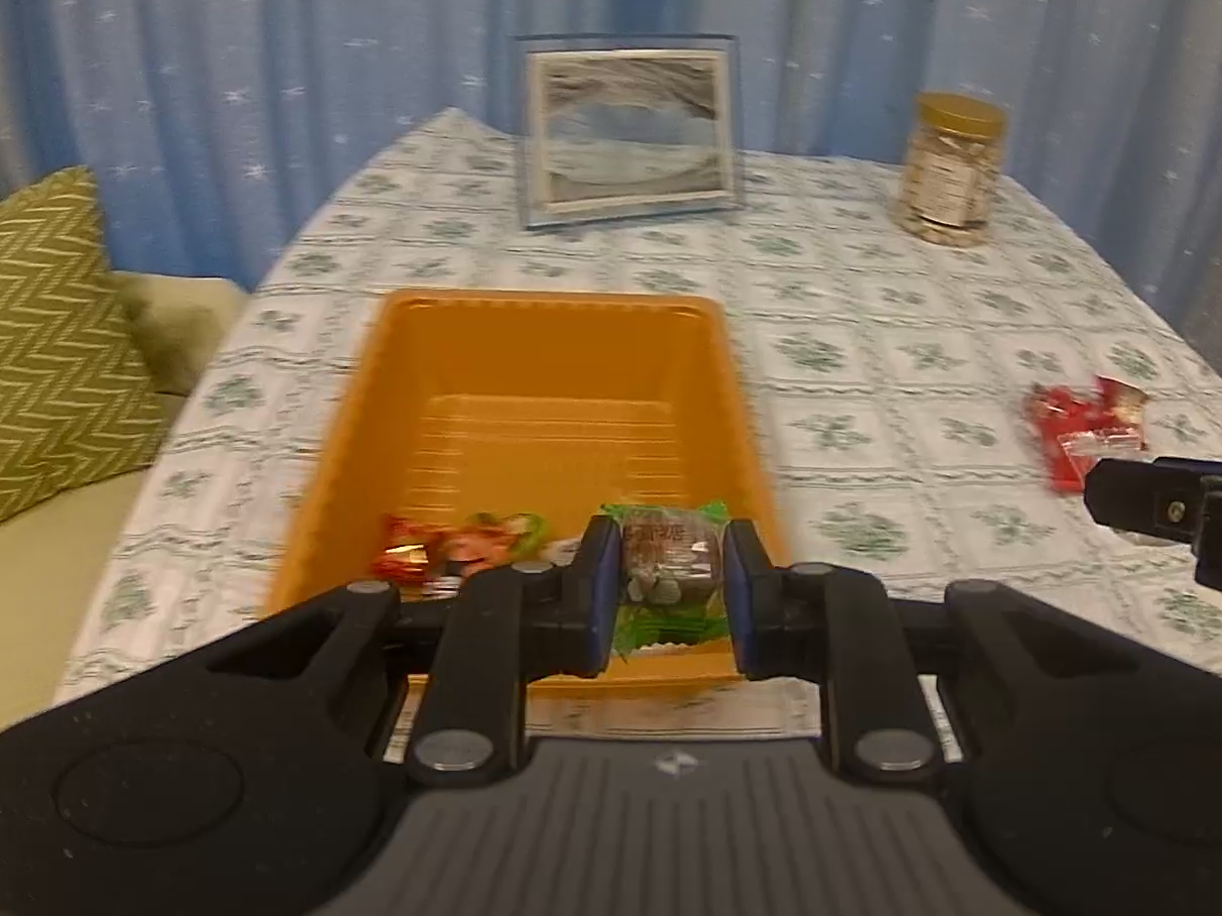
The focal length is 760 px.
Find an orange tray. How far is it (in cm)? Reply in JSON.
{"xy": [551, 403], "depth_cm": 48.2}
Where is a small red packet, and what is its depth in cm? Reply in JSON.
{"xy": [1078, 426], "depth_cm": 46.9}
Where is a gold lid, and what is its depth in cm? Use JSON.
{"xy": [966, 116], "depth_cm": 68.0}
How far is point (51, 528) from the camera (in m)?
0.686
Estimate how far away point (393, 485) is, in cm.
38.7
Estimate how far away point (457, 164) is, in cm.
79.3
